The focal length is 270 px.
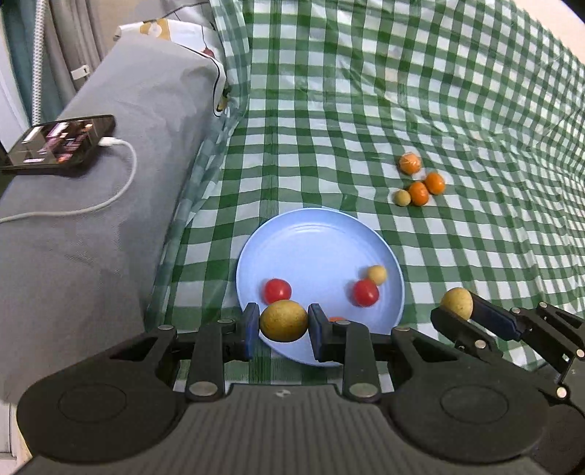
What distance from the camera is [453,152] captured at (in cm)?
49.4

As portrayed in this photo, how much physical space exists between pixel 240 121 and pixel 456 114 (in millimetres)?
530

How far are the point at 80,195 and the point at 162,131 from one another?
5.38 inches

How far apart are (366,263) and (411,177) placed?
0.728 feet

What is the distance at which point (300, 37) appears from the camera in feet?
1.438

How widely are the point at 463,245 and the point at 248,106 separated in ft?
1.572

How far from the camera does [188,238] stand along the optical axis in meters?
0.331

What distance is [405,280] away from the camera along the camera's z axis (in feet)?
1.089

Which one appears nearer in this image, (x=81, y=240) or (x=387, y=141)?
(x=81, y=240)

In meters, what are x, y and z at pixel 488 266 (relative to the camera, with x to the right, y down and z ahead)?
(0.334, 0.038, 0.355)

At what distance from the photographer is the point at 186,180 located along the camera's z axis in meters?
0.349

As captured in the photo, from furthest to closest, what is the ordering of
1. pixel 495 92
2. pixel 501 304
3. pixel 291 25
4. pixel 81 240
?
pixel 495 92
pixel 291 25
pixel 501 304
pixel 81 240

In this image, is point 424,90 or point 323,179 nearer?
point 323,179

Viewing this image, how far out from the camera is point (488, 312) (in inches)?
5.71

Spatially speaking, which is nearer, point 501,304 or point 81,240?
point 81,240

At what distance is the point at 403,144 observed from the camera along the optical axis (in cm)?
47.7

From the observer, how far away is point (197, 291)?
288mm

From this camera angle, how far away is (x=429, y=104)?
52.1 centimetres

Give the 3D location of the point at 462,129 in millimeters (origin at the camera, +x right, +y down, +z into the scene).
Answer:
(437, -282, 521)

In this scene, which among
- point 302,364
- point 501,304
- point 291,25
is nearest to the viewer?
point 302,364

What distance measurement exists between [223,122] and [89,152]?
29.5 cm

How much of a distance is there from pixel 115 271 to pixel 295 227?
221 millimetres

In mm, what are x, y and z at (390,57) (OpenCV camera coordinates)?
(232, -411, 464)
